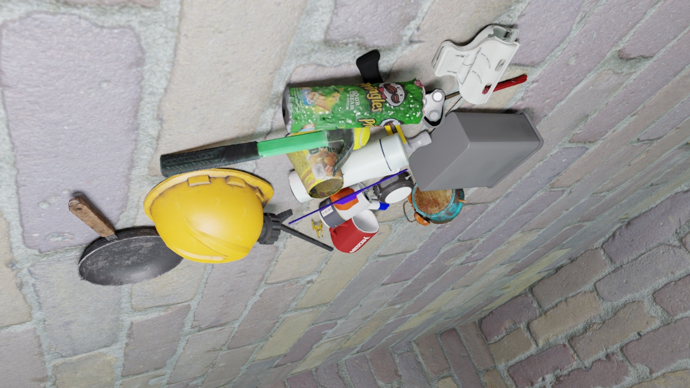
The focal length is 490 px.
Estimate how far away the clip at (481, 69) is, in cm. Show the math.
Edge pixels: (511, 28), (469, 103)
Real size parallel to the image plane ≈ 14.7 cm
Apparent size = √((511 − 469)² + (103 − 28)²) = 86 px
Depth = focal length × real size / apparent size = 490 × 14.7 / 86 = 83.8 cm
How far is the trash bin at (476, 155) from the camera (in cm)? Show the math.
Edge pixels: (413, 152), (541, 146)
Real size parallel to the image plane ≈ 28.2 cm
Apparent size = √((541 − 413)² + (152 − 146)²) = 128 px
Depth = focal length × real size / apparent size = 490 × 28.2 / 128 = 108.0 cm
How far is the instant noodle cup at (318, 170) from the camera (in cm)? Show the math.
Edge pixels: (311, 149), (321, 198)
Real size parallel to the image plane ≈ 9.0 cm
Apparent size = √((321 − 311)² + (198 − 149)²) = 50 px
Depth = focal length × real size / apparent size = 490 × 9.0 / 50 = 88.2 cm
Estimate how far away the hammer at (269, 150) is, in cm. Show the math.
Edge pixels: (160, 156), (352, 150)
Real size parallel to the image plane ≈ 31.5 cm
Apparent size = √((352 − 160)² + (156 − 150)²) = 192 px
Depth = focal length × real size / apparent size = 490 × 31.5 / 192 = 80.4 cm
